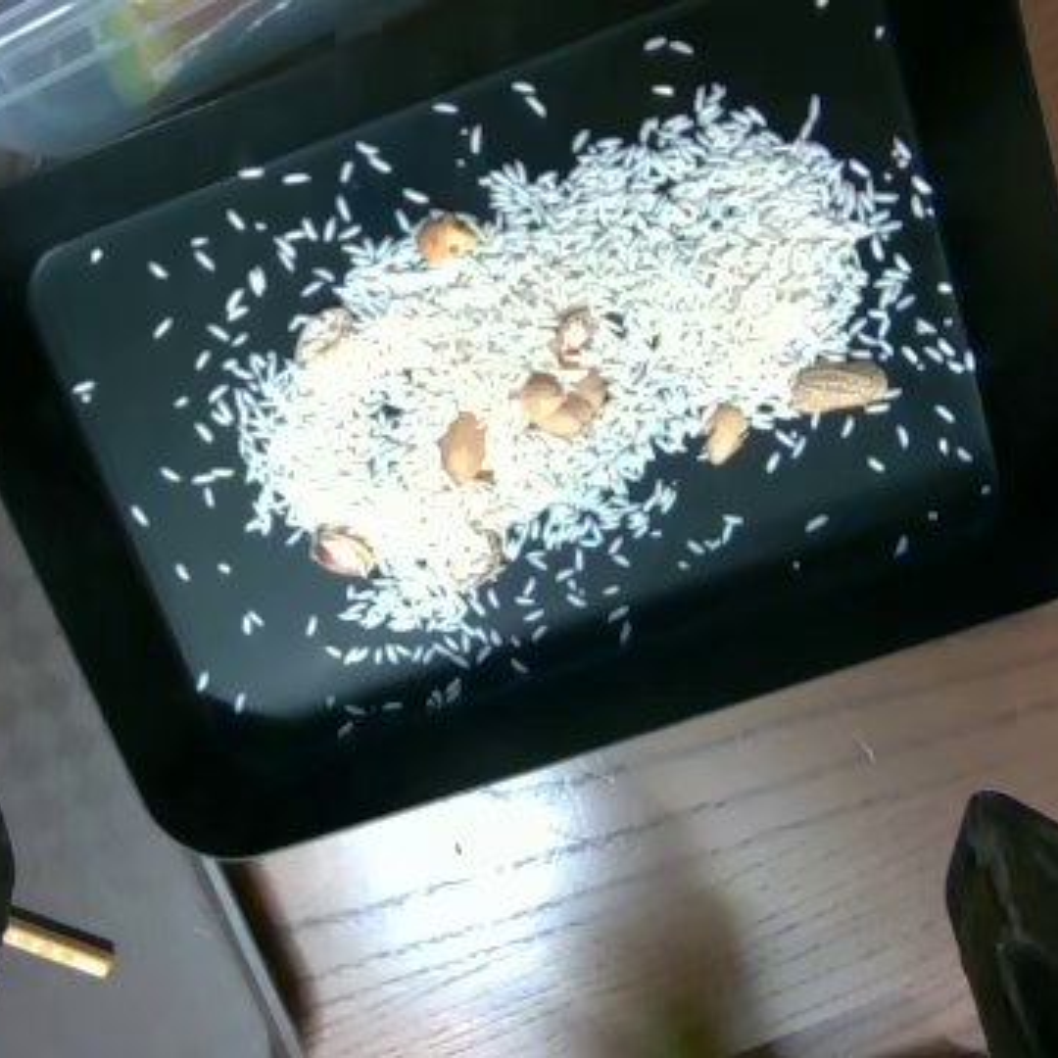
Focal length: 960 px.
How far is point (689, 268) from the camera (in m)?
0.27
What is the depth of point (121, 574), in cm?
28.3
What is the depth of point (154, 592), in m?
0.29
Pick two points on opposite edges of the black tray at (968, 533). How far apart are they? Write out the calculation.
Physical size: about 27.6 cm
Opposite edges: (25, 536), (1057, 202)
Size in the image = sqrt((1057 - 25)^2 + (536 - 202)^2) = 1085 px
